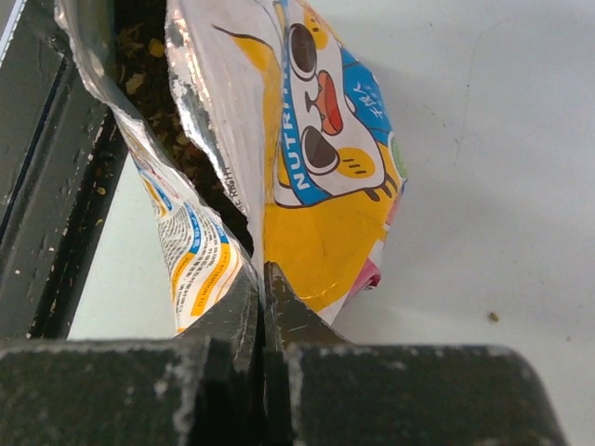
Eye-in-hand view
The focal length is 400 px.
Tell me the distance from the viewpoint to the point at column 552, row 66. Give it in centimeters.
42.3
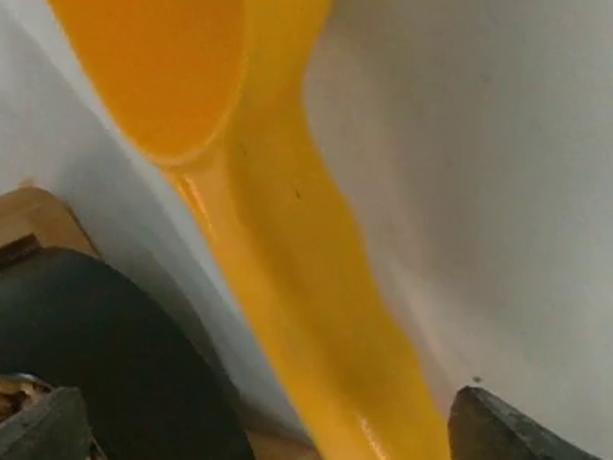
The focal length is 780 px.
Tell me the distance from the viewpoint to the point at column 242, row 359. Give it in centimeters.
22.6
